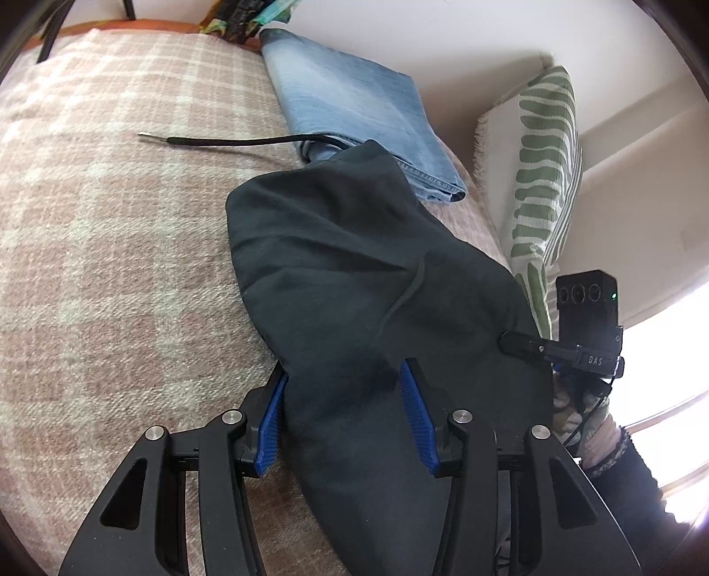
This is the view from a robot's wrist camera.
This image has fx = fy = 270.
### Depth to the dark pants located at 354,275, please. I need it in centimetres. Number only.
13.8

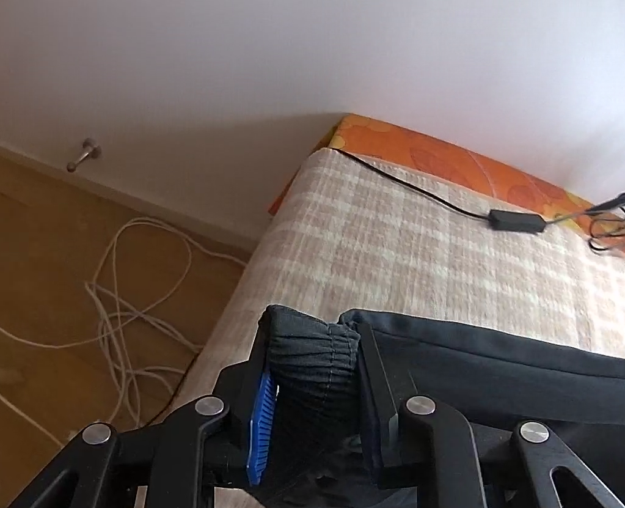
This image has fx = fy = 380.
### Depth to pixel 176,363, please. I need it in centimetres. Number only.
56.3

